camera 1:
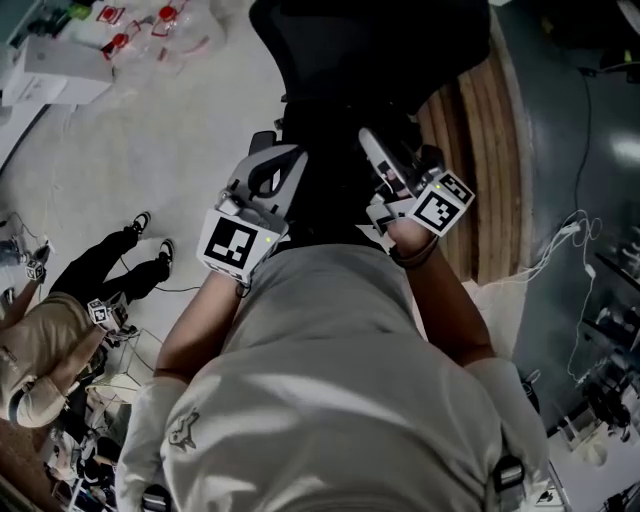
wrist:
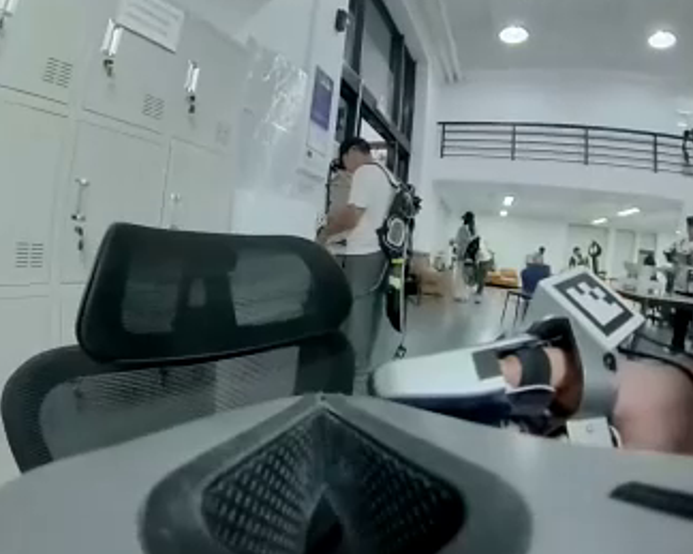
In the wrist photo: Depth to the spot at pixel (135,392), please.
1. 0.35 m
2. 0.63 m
1

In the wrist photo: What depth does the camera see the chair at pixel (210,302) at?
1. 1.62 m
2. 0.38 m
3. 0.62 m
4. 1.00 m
2

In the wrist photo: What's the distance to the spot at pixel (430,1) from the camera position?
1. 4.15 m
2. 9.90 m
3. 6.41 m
1

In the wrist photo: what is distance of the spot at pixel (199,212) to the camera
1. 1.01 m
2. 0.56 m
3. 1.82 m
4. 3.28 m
1

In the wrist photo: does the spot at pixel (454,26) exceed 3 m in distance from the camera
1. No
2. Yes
2

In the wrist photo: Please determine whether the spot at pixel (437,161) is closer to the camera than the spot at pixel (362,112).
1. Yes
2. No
2

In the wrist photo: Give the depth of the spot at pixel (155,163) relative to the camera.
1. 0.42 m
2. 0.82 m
2

